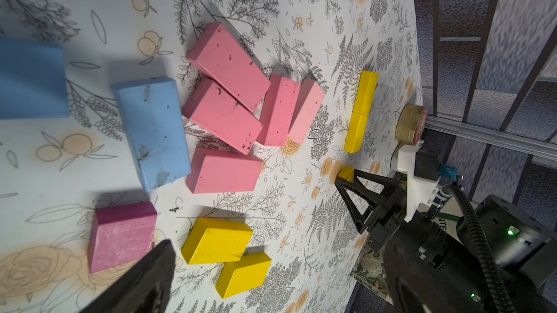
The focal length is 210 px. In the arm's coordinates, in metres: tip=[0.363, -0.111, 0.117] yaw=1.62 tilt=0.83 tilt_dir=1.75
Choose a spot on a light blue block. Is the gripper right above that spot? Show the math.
Light blue block: at (147, 98)
Going straight down, the gripper lands at: (189, 175)
Gap right in the image ≈ -0.016 m
Gap up in the image ≈ 0.053 m
Image right, in the arm's axes = (cos(yaw), sin(yaw)) = (cos(1.62), sin(1.62)) = (-0.049, 0.999)
Image up, in the arm's axes = (-sin(yaw), cos(yaw)) = (-0.999, -0.049)
Move = gap right × image right + gap up × image up = -0.016 × (-0.049, 0.999) + 0.053 × (-0.999, -0.049) = (-0.052, -0.019) m
Goal = tip + move = (0.363, -0.111) + (-0.052, -0.019) = (0.311, -0.130) m
Distance to move = √((-0.052)² + (-0.019)²) = 0.055 m
Lined up (within 0.02 m)? 0.055 ≥ 0.02, so no
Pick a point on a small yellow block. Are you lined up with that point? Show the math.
Small yellow block: at (369, 77)
Going straight down, the gripper lands at: (189, 175)
Gap right in the image ≈ 0.272 m
Gap up in the image ≈ 0.031 m
Image right, in the arm's axes = (cos(yaw), sin(yaw)) = (cos(1.62), sin(1.62)) = (-0.049, 0.999)
Image up, in the arm's axes = (-sin(yaw), cos(yaw)) = (-0.999, -0.049)
Move = gap right × image right + gap up × image up = 0.272 × (-0.049, 0.999) + 0.031 × (-0.999, -0.049) = (-0.044, 0.270) m
Goal = tip + move = (0.363, -0.111) + (-0.044, 0.270) = (0.319, 0.159) m
Distance to move = √((-0.044)² + 0.270²) = 0.274 m
Lined up (within 0.02 m)? 0.274 ≥ 0.02, so no
